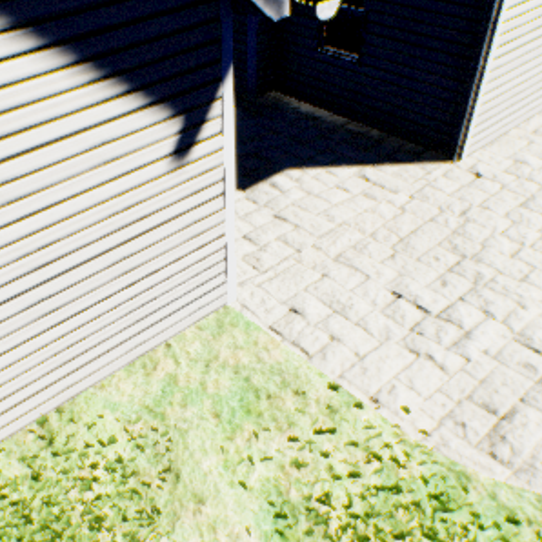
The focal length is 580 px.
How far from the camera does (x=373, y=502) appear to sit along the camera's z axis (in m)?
5.02

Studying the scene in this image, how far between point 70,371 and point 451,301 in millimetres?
4409

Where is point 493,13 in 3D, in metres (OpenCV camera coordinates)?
(2.87, -3.37, 8.36)

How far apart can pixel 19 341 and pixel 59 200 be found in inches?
52.3

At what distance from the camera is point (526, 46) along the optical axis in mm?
9466

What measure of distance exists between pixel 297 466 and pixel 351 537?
0.76 metres

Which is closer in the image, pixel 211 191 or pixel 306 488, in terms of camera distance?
pixel 306 488

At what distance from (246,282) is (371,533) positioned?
3.37 meters

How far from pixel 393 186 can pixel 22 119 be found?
621cm

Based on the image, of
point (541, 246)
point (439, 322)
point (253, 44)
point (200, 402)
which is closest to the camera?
point (200, 402)

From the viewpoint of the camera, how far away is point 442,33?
9038 millimetres

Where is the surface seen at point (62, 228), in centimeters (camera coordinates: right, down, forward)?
(-175, -35, 469)

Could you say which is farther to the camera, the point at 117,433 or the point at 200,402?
the point at 200,402

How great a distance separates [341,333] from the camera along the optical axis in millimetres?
6606

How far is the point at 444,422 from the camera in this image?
5.72 meters

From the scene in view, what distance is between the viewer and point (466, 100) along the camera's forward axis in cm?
909

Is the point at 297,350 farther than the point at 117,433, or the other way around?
the point at 297,350

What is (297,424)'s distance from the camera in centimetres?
561

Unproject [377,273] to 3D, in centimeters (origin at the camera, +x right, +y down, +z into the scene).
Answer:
(127, 6, 746)

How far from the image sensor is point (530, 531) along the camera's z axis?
193 inches

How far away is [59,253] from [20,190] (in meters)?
0.71

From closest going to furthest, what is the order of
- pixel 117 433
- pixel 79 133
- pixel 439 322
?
pixel 79 133, pixel 117 433, pixel 439 322

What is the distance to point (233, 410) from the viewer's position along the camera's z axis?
571 cm
